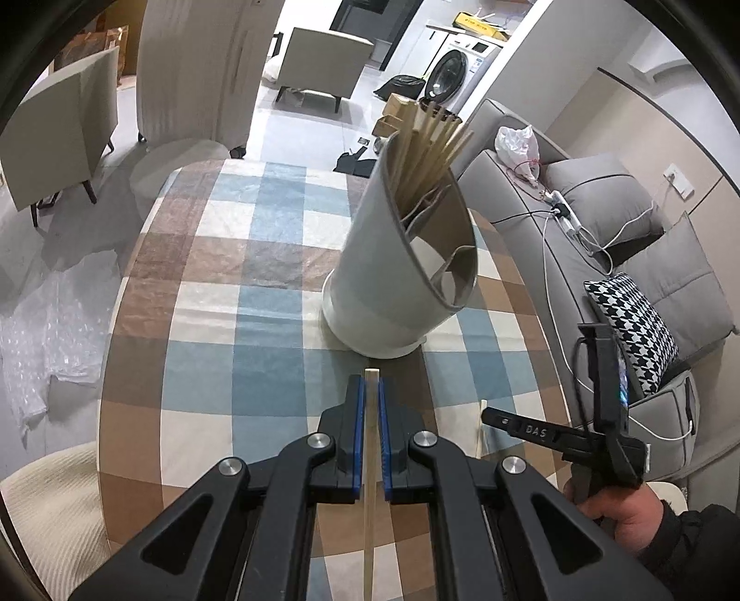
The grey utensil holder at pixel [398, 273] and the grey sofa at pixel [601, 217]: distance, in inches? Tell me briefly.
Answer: Roughly 40.3 inches in a straight line.
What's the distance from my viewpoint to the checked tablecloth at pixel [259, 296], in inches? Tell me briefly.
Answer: Somewhere near 10.3 inches.
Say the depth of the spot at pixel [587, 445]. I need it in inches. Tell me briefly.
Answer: 5.5 inches or so.
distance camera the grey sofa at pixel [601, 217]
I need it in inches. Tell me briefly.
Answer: Estimated at 28.1 inches.
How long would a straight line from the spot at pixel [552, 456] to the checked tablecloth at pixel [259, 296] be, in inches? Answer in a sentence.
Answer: My estimate is 16.5 inches.
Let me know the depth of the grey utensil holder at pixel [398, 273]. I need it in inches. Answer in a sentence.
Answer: I'd estimate 6.7 inches.
